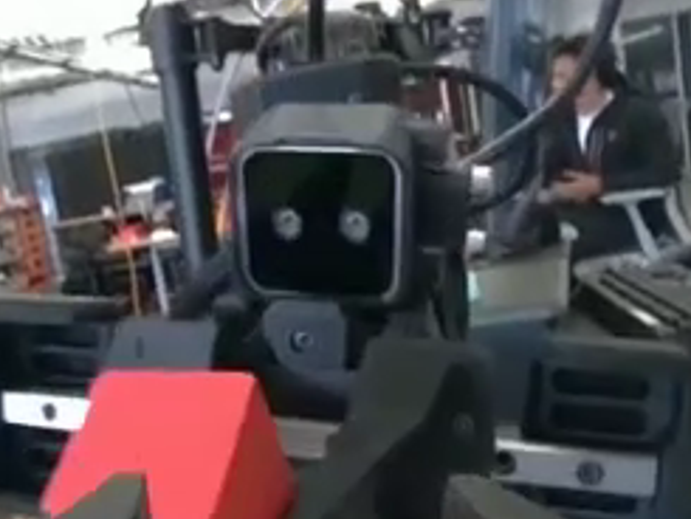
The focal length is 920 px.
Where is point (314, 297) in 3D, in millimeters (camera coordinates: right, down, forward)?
(-9, 11, 249)

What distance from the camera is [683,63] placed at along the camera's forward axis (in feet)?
16.678

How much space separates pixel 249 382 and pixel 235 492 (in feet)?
0.062

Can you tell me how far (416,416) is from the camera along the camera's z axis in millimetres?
200

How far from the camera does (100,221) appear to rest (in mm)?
5207

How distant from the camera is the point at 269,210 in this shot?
243mm

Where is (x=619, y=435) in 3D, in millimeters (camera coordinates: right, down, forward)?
(63, 42, 221)

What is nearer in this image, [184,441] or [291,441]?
[184,441]

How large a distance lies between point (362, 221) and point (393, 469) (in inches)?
2.81

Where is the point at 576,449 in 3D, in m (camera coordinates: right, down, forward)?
(0.054, 0.045, 0.221)

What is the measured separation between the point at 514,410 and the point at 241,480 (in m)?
0.100

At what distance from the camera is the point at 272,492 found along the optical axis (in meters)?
0.158

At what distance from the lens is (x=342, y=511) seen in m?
0.174

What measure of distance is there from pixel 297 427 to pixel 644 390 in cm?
8.2

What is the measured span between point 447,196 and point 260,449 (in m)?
0.119

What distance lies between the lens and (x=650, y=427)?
0.218 meters

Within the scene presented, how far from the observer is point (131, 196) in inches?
206.57

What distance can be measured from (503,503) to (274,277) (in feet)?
0.517

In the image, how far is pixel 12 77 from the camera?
16.574 ft
